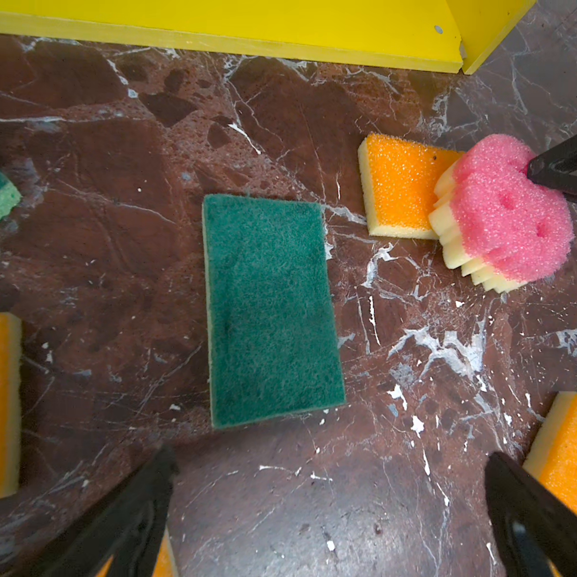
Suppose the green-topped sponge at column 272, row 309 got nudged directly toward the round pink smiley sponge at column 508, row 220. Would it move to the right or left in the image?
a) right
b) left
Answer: a)
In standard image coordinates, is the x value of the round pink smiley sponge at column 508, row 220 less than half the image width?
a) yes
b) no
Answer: b)
